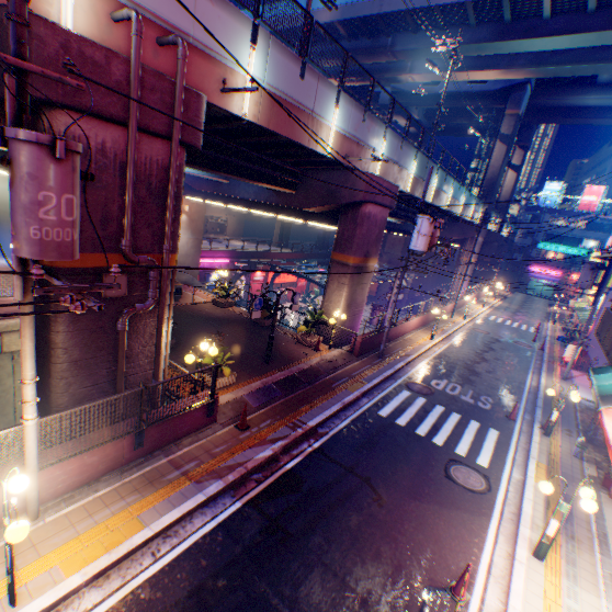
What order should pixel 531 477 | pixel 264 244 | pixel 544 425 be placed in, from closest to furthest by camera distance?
pixel 531 477
pixel 544 425
pixel 264 244

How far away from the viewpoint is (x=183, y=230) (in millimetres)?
29695

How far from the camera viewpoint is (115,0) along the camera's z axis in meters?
7.56

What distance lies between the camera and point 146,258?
345 inches

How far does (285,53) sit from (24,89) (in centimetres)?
924

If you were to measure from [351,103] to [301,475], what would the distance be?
1491cm

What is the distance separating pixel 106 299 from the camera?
8.55 m

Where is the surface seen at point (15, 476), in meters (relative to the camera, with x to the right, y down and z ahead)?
(-4.54, 2.67, 5.28)

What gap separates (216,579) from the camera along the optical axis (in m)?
6.67

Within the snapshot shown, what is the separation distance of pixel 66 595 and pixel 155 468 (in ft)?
10.1

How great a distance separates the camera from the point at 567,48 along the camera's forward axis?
29297mm

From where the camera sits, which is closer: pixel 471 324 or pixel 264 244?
pixel 471 324

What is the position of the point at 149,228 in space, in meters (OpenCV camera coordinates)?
(-3.99, -1.96, 8.87)

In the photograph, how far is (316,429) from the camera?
1214cm

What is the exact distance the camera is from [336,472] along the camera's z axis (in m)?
10.3

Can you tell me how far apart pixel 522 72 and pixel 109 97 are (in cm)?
4062

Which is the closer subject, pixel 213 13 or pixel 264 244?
pixel 213 13

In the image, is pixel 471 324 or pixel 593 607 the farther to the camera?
pixel 471 324

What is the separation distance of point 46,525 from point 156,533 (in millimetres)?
2125

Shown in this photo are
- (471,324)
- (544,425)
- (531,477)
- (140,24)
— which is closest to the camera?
(140,24)

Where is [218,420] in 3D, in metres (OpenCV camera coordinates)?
(-2.79, 3.68, 11.03)

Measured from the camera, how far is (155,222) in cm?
894

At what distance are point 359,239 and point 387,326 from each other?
15.9ft
